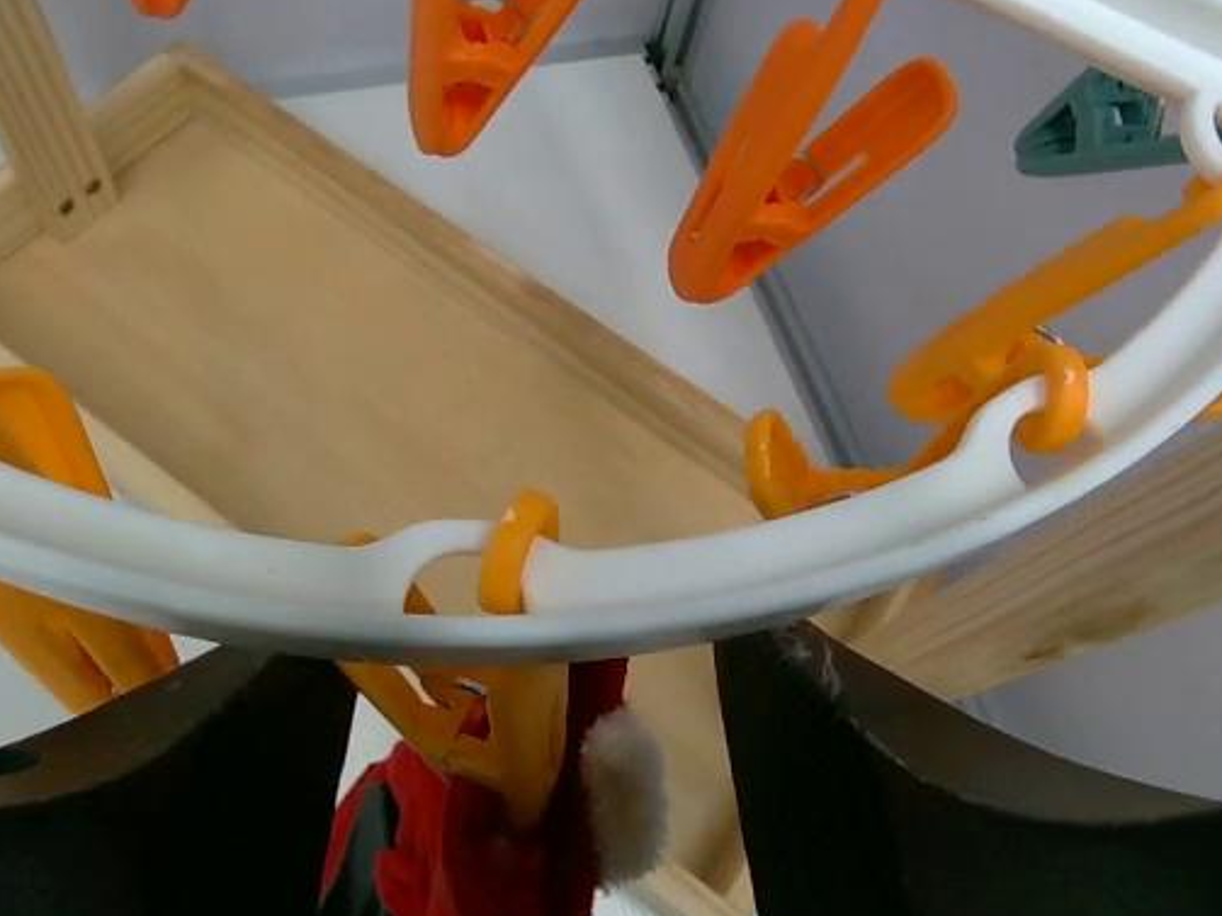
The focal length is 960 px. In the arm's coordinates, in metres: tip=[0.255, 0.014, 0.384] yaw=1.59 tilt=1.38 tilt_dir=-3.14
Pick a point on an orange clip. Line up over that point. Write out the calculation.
Orange clip: at (523, 722)
Spot straight below the gripper: (461, 847)
Gap right in the image ≈ -0.004 m
Gap up in the image ≈ -0.028 m, ignoring height (the point only appears above the landing spot because of the viewpoint)
Image right, in the arm's axes = (cos(yaw), sin(yaw)) = (cos(1.59), sin(1.59)) = (-0.019, 1.000)
Image up, in the arm's axes = (-sin(yaw), cos(yaw)) = (-1.000, -0.019)
Move = gap right × image right + gap up × image up = -0.004 × (-0.019, 1.000) + (-0.028) × (-1.000, -0.019) = (0.028, -0.003) m
New position = tip + move = (0.255, 0.014) + (0.028, -0.003) = (0.283, 0.011) m
Length of the move = √(0.028² + (-0.003)²) = 0.028 m
Lined up already (within 0.02 m)? 0.028 ≥ 0.02, so no
